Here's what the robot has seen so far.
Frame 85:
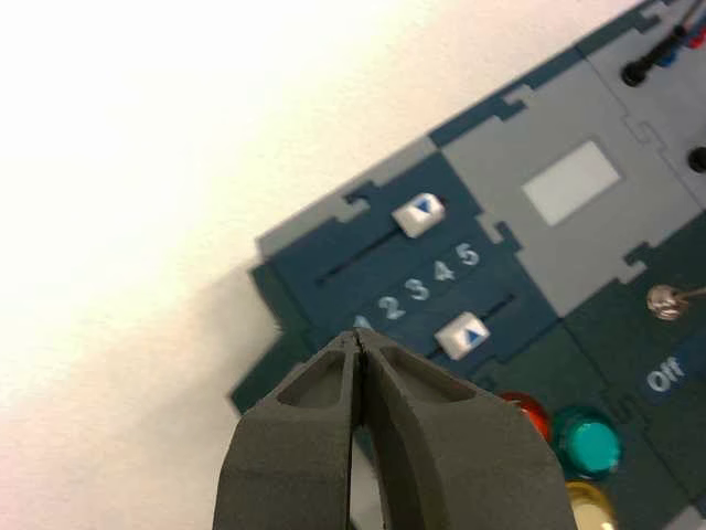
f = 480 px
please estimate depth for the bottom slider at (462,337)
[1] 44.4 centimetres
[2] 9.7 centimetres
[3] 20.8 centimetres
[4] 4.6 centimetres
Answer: 3
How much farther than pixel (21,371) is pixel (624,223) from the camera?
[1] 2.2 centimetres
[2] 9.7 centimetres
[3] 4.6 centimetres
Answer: 3
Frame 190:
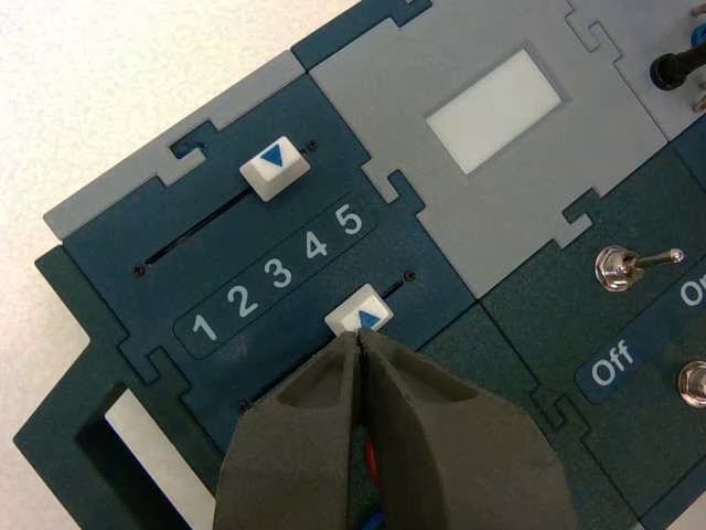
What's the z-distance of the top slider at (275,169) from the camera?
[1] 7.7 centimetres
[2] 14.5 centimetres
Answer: 2
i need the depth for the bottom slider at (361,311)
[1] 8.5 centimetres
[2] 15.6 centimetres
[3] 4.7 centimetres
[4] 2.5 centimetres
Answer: 2
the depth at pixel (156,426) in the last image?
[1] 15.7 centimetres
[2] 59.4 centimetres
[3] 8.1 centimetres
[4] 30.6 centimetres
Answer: 1
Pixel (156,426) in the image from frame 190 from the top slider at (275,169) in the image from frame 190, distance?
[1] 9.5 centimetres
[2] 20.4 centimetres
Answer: 1
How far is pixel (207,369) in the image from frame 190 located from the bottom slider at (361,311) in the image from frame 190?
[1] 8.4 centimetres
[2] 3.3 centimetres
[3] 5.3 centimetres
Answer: 3
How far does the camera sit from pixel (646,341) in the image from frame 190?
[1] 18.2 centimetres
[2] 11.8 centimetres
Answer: 1
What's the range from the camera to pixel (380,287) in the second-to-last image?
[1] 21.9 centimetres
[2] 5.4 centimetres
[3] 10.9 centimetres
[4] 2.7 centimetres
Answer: 1
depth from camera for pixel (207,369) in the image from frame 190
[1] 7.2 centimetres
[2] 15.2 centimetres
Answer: 2
